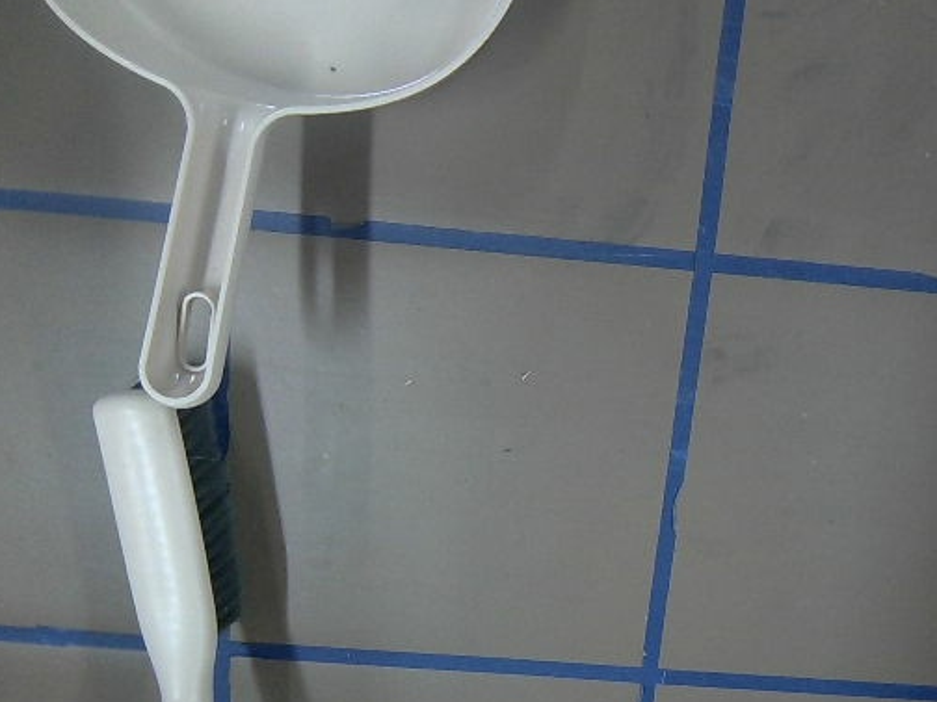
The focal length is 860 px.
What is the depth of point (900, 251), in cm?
44.5
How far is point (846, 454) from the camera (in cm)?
47.2
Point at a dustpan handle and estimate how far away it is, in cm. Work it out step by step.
Pixel: (184, 346)
Endpoints: (179, 408), (226, 103)
Apparent span = √((226 - 179)² + (408 - 103)²) = 309 px
Real span ≈ 13.2 cm
Distance = focal length × real span / apparent span = 860 × 13.2 / 309 = 36.7 cm
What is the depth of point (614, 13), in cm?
41.1
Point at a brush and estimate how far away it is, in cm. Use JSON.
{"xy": [164, 454], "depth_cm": 39.8}
